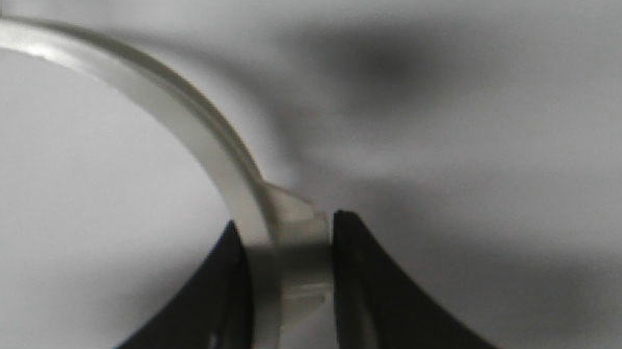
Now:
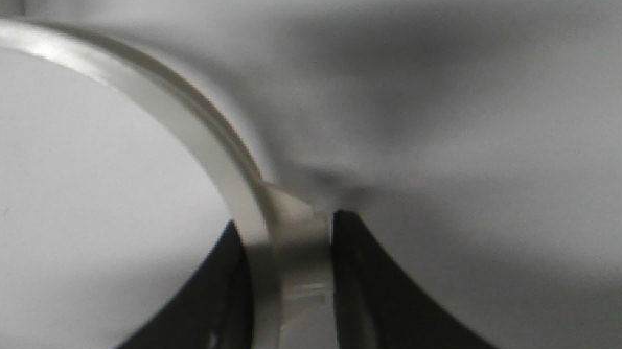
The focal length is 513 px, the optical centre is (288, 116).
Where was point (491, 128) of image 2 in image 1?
[406, 163]
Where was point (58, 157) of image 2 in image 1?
[4, 173]
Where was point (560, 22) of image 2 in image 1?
[469, 73]
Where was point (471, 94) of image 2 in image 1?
[390, 132]
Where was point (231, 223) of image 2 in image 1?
on the gripper
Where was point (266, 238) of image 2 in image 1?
moved
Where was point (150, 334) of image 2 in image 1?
on the gripper
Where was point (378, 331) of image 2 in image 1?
on the gripper
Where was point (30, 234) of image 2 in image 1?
out of view
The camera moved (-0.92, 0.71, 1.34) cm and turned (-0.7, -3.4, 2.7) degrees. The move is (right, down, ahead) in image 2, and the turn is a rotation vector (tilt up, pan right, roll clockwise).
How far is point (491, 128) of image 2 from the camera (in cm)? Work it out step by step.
Same point in image 1: (406, 163)
Lens distortion: small
With the camera's turn undone = (406, 163) rotated by (0.7, 3.4, -2.7) degrees = (440, 151)
Parallax in x = 440 - 491 = -51 px
Pixels from centre = 440 - 288 = 152 px
Depth = (focal length * move right - pixels from centre * move ahead) / parallax = (513 * (-0.92) - 152 * 1.34) / (-51) = (-471.96 - 203.68) / (-51) = -675.64 / (-51) = 13.2 cm
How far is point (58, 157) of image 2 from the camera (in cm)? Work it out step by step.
Same point in image 1: (4, 173)
Lens distortion: small
With the camera's turn undone = (4, 173) rotated by (0.7, 3.4, -2.7) degrees = (46, 177)
Parallax in y = 177 - 157 = 20 px
Pixels from centre = 177 - 116 = 61 px
Depth = (focal length * move down - pixels from centre * move ahead) / parallax = (513 * 0.71 - 61 * 1.34) / 20 = (364.23 - 81.74) / 20 = 282.49 / 20 = 14.1 cm
